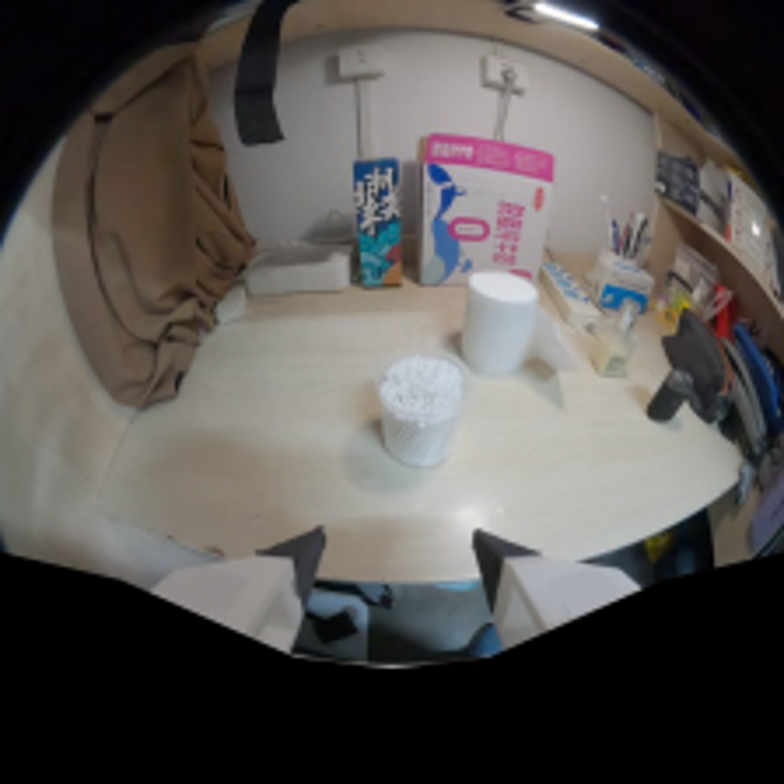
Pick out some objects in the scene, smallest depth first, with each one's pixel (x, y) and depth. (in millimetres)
1. cotton swab container: [421, 397]; 243 mm
2. small glass bottle: [614, 344]; 328 mm
3. pink and white box: [488, 204]; 404 mm
4. pen holder: [614, 278]; 446 mm
5. white power strip box: [565, 292]; 463 mm

